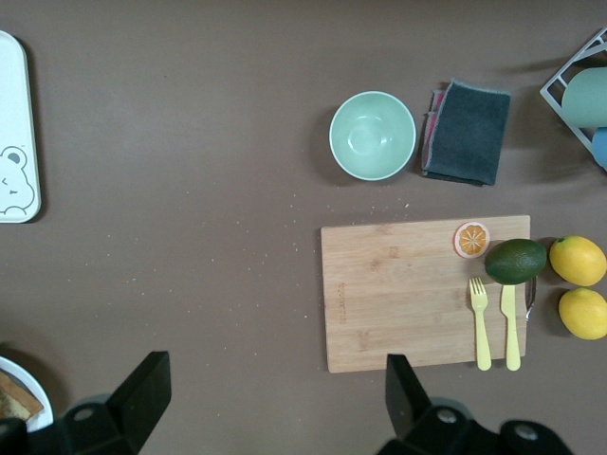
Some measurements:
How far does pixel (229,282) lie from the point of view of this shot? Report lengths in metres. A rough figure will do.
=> 0.58
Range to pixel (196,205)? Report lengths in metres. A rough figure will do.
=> 0.56
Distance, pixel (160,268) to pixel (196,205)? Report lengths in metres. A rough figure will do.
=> 0.12
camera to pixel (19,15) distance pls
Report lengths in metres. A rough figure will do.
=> 0.51
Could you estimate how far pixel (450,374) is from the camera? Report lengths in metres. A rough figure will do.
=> 0.62
